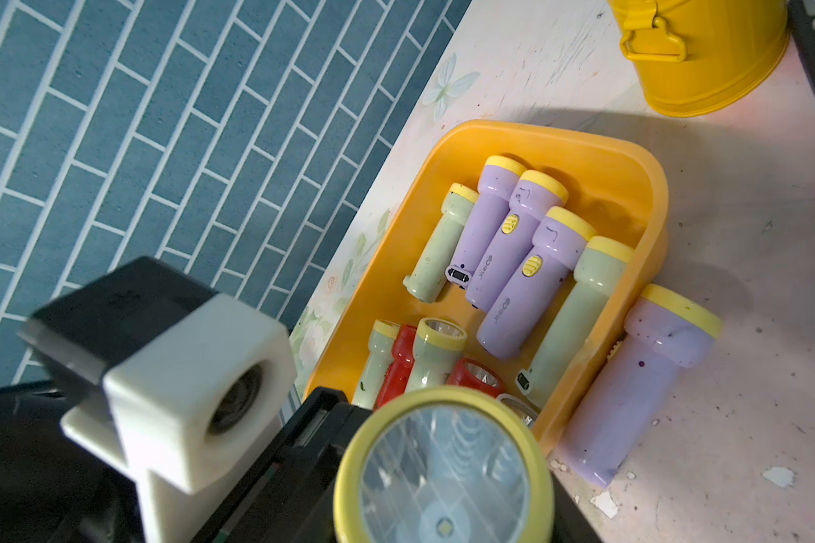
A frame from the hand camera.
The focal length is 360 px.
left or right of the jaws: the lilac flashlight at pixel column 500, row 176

right

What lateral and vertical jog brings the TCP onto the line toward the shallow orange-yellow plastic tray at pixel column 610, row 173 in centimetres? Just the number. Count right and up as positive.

12.6, 3.5

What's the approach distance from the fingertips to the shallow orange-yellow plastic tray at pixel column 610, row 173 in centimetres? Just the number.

20.6

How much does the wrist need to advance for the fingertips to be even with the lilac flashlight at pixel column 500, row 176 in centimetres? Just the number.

27.3

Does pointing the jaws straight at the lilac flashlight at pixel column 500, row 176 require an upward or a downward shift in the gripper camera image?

up

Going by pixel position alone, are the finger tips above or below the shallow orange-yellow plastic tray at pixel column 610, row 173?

below

